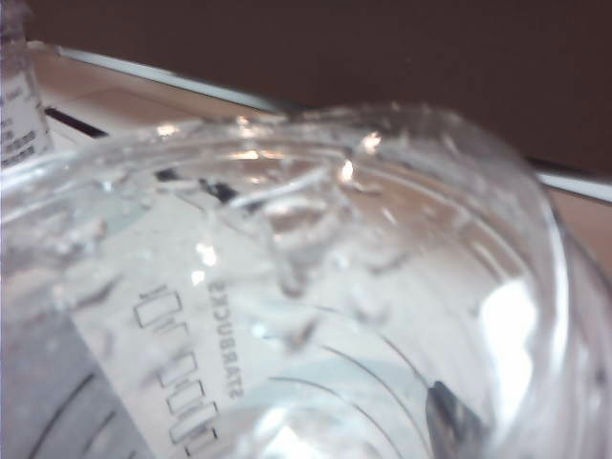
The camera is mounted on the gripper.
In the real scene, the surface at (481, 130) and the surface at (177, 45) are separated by 34.8 centimetres, point to point.
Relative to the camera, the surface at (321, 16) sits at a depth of 32.9 centimetres.
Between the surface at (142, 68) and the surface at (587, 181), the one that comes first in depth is the surface at (587, 181).
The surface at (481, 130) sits 29.0 centimetres from the camera.
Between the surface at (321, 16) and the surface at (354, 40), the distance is 3.3 centimetres.
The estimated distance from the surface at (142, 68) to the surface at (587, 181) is 53.3 centimetres.
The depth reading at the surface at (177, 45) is 47.8 centimetres.
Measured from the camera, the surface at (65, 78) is 61.0 centimetres away.
